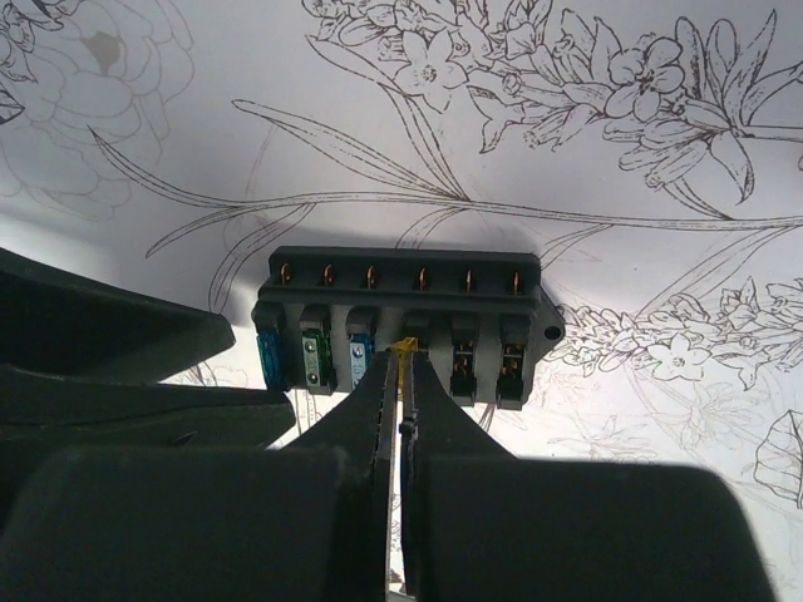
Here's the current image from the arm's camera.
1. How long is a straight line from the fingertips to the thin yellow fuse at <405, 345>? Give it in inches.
0.3 in
